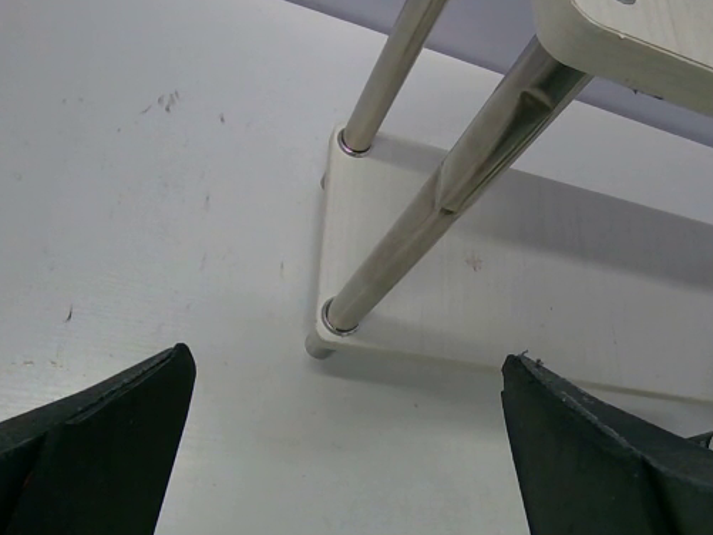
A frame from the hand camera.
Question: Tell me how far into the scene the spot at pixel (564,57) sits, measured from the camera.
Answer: 167 mm

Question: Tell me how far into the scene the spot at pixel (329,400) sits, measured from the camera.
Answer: 442 mm

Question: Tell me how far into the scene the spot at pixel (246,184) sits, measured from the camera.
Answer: 500 mm

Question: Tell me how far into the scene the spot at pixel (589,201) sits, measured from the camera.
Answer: 539 mm

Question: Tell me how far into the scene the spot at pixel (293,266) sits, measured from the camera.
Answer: 482 mm

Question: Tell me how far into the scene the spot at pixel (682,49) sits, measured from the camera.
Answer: 164 mm

